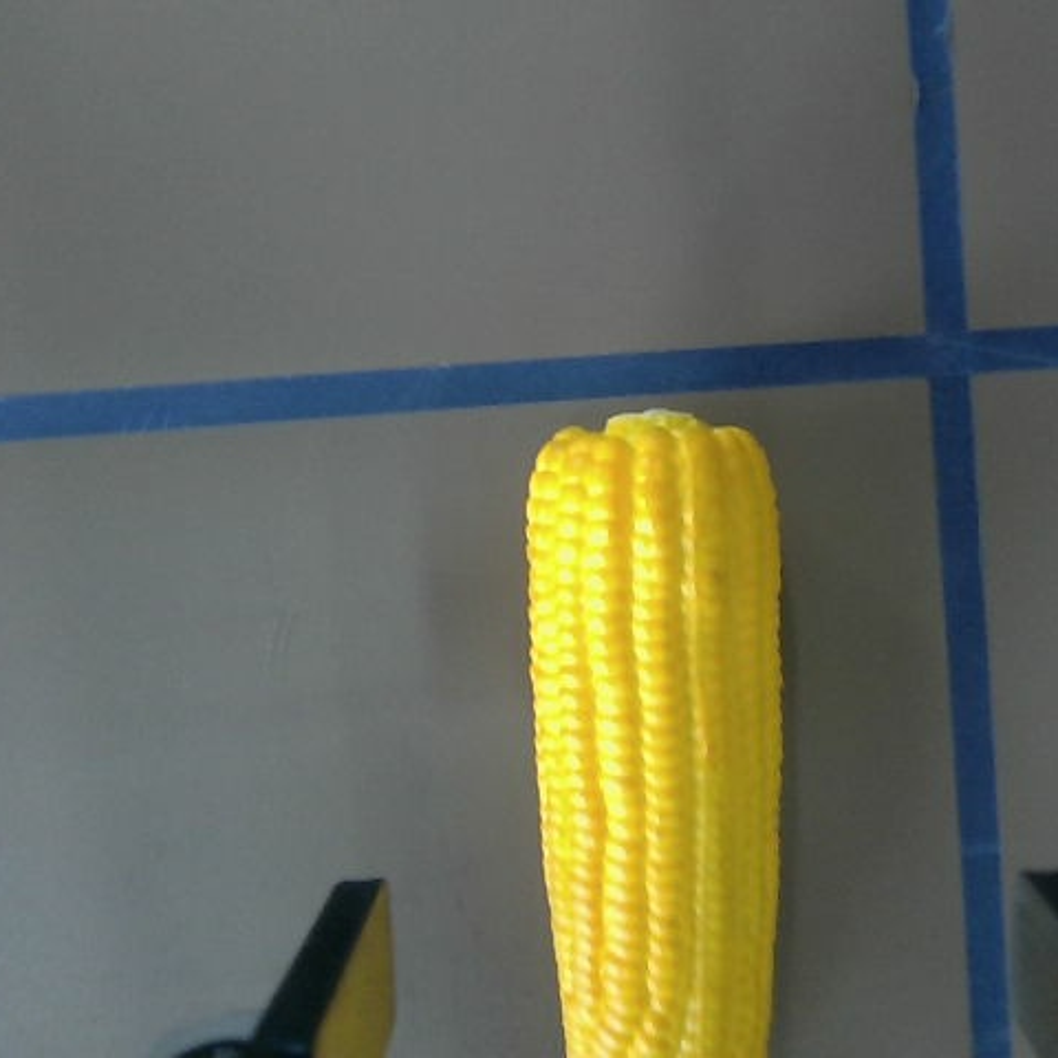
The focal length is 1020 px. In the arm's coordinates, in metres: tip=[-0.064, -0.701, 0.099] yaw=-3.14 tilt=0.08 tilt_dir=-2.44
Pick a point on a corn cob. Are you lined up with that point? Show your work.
Corn cob: pixel (653, 750)
Spot straight below the gripper: (667, 820)
Offset right in the image ≈ -0.002 m
Offset up in the image ≈ 0.014 m
Image right, in the arm's axes = (cos(yaw), sin(yaw)) = (cos(-3.14), sin(-3.14)) = (-1.000, -0.002)
Image up, in the arm's axes = (-sin(yaw), cos(yaw)) = (0.002, -1.000)
Move = offset right · image right + offset up · image up = -0.002 · (-1.000, -0.002) + 0.014 · (0.002, -1.000) = (0.002, -0.014) m
Goal = tip + move = (-0.064, -0.701) + (0.002, -0.014) = (-0.062, -0.715) m
Distance to move = √(0.002² + (-0.014)²) = 0.014 m
Lined up (within 0.02 m)? 0.014 < 0.02, so yes
